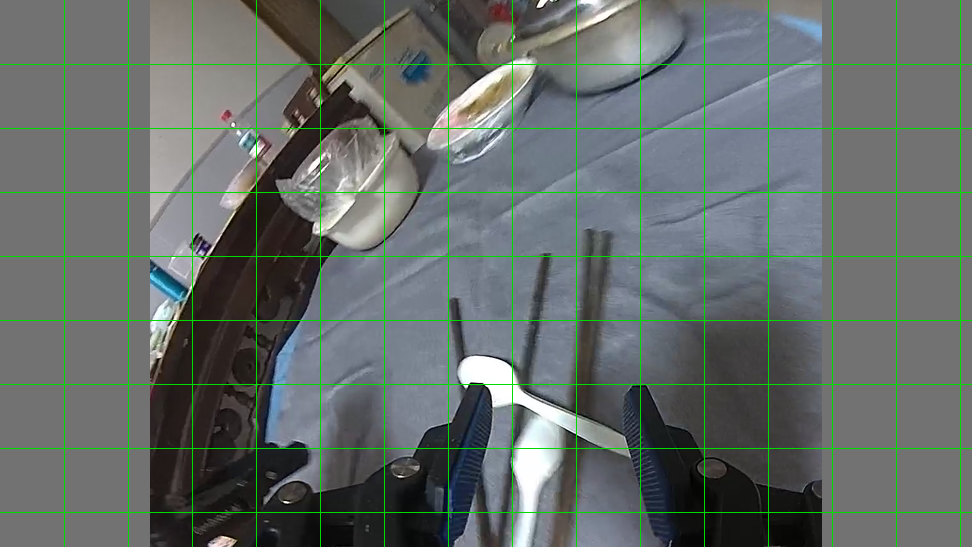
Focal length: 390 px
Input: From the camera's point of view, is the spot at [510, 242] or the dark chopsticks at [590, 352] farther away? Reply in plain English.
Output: My answer is the spot at [510, 242].
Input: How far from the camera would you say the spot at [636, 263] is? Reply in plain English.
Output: 23.9 cm.
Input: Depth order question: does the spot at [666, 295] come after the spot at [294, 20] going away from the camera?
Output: no
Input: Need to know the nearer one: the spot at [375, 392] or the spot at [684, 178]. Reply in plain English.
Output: The spot at [684, 178], I think.
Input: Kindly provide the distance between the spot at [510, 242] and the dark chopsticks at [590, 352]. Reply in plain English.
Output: ~14.3 cm
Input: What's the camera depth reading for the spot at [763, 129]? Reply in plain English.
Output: Around 22.3 cm.
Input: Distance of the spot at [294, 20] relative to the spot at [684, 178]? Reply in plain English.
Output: Around 295.4 cm, point to point.
